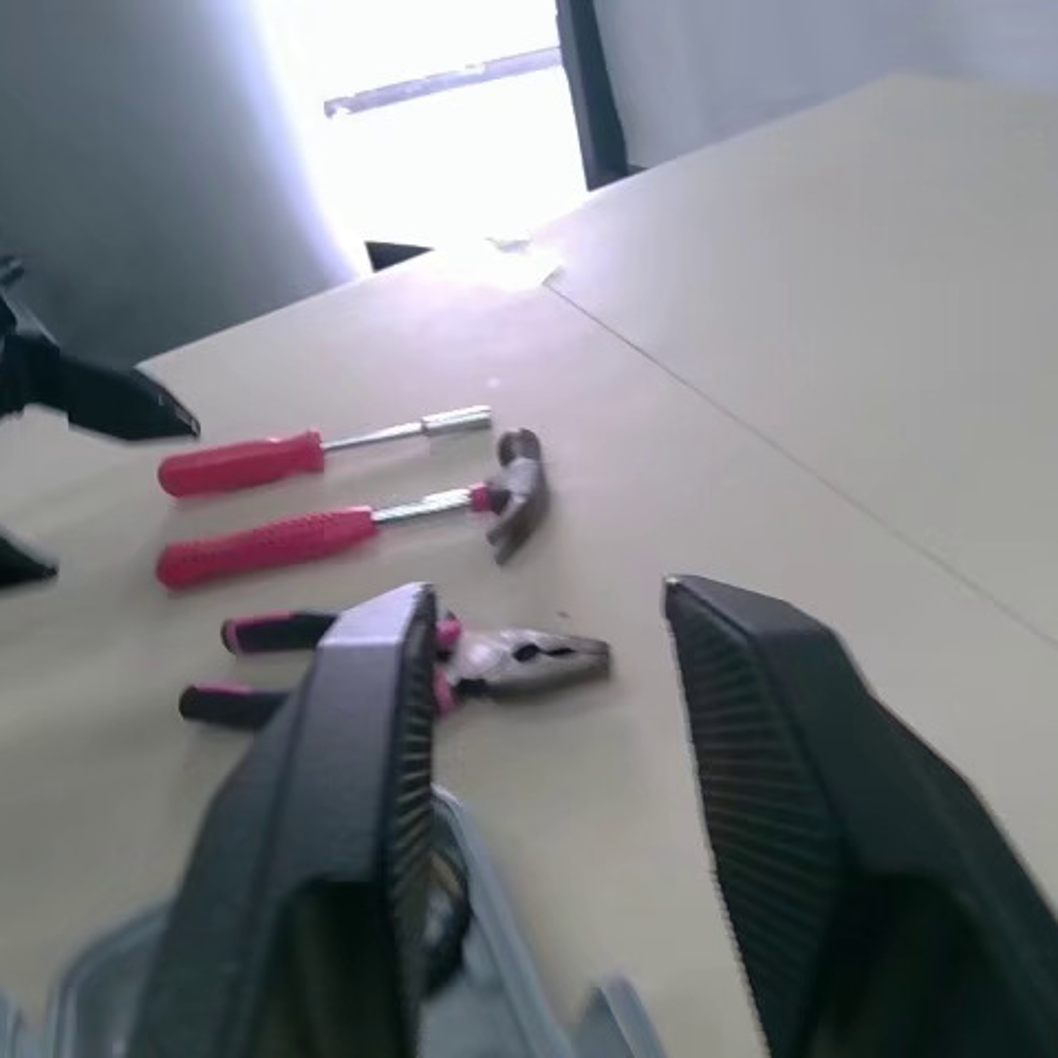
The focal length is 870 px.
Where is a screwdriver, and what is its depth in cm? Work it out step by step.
Position in the image: (247, 463)
Edge pixels: (159, 481), (491, 418)
Size in the image = √((491 - 159)² + (481 - 418)²) = 338 px
Actual size ≈ 17.1 cm
Depth = focal length · actual size / size in the image = 870 · 17.1 / 338 = 44.0 cm
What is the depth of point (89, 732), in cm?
33.3
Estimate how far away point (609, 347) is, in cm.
47.1
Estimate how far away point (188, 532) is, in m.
0.425
